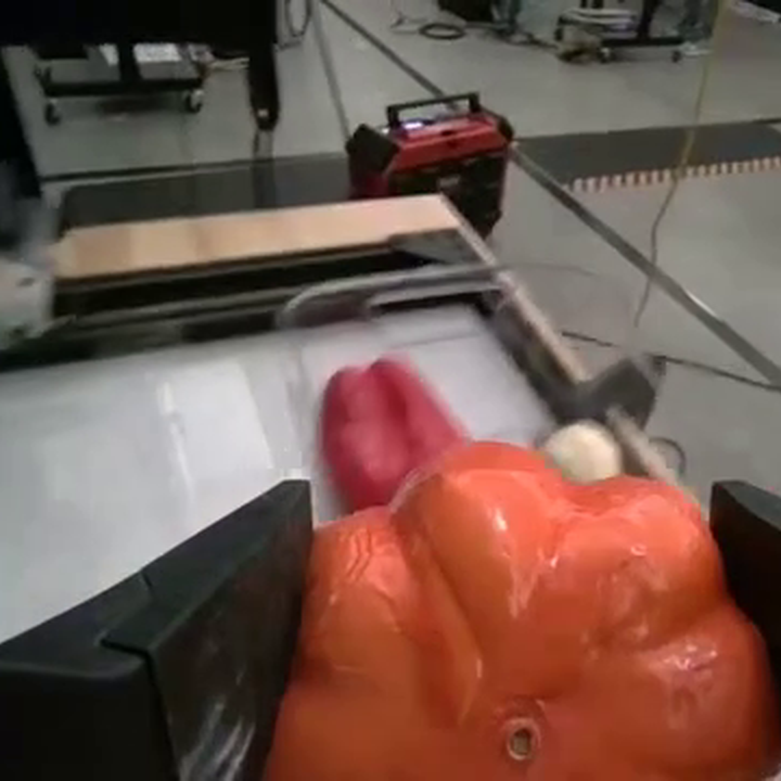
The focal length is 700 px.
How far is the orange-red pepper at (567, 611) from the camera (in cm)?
9.2
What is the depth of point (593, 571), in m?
0.09
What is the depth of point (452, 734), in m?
0.08
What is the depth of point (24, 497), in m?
0.35
